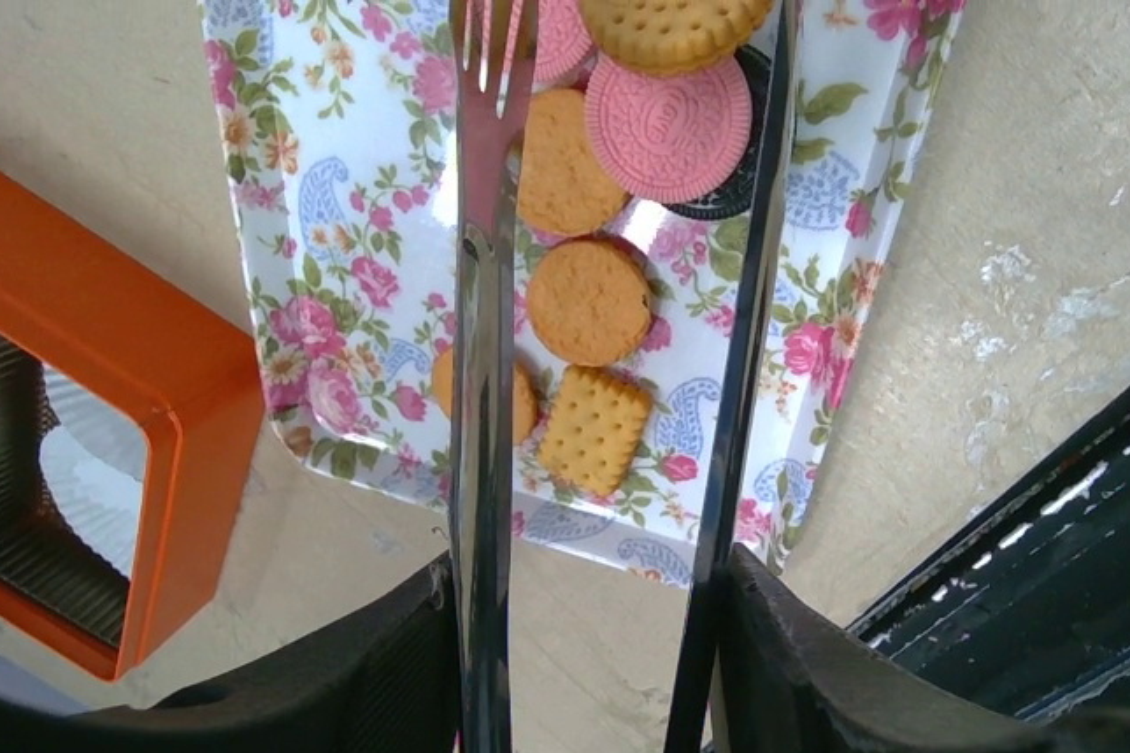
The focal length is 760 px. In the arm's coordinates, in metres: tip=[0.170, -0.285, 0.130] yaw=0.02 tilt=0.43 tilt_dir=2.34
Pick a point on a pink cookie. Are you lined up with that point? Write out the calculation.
Pink cookie: at (669, 123)
Going straight down, the gripper lands at: (727, 340)
Offset right in the image ~ -0.014 m
Offset up in the image ~ 0.067 m
Image right, in the arm's axes = (cos(yaw), sin(yaw)) = (cos(0.02), sin(0.02)) = (1.000, 0.020)
Image up, in the arm's axes = (-sin(yaw), cos(yaw)) = (-0.020, 1.000)
Move = offset right * image right + offset up * image up = -0.014 * (1.000, 0.020) + 0.067 * (-0.020, 1.000) = (-0.015, 0.067) m
Goal = tip + move = (0.170, -0.285) + (-0.015, 0.067) = (0.155, -0.218) m
Distance to move = sqrt((-0.015)**2 + 0.067**2) = 0.069 m
Lined up (within 0.02 m)? 0.069 >= 0.02, so no
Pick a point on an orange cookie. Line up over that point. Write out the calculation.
Orange cookie: at (586, 288)
Going straight down, the gripper lands at: (727, 340)
Offset right in the image ~ -0.044 m
Offset up in the image ~ 0.015 m
Image right, in the arm's axes = (cos(yaw), sin(yaw)) = (cos(0.02), sin(0.02)) = (1.000, 0.020)
Image up, in the arm's axes = (-sin(yaw), cos(yaw)) = (-0.020, 1.000)
Move = offset right * image right + offset up * image up = -0.044 * (1.000, 0.020) + 0.015 * (-0.020, 1.000) = (-0.044, 0.014) m
Goal = tip + move = (0.170, -0.285) + (-0.044, 0.014) = (0.126, -0.271) m
Distance to move = sqrt((-0.044)**2 + 0.014**2) = 0.046 m
Already lined up (within 0.02 m)? 0.046 >= 0.02, so no
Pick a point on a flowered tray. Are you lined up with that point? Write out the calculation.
Flowered tray: at (332, 71)
Going straight down, the gripper lands at: (727, 340)
Offset right in the image ~ -0.130 m
Offset up in the image ~ 0.076 m
Image right, in the arm's axes = (cos(yaw), sin(yaw)) = (cos(0.02), sin(0.02)) = (1.000, 0.020)
Image up, in the arm's axes = (-sin(yaw), cos(yaw)) = (-0.020, 1.000)
Move = offset right * image right + offset up * image up = -0.130 * (1.000, 0.020) + 0.076 * (-0.020, 1.000) = (-0.132, 0.073) m
Goal = tip + move = (0.170, -0.285) + (-0.132, 0.073) = (0.038, -0.212) m
Distance to move = sqrt((-0.132)**2 + 0.073**2) = 0.151 m
Lined up (within 0.02 m)? 0.151 >= 0.02, so no
